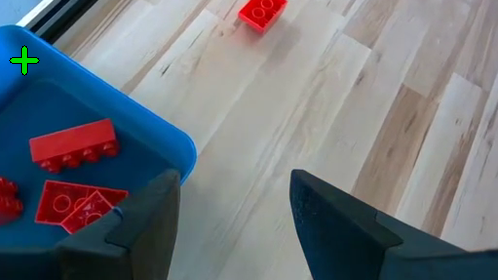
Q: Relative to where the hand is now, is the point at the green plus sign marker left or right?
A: left
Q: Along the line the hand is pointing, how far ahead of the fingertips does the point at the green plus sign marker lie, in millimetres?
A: around 179 mm
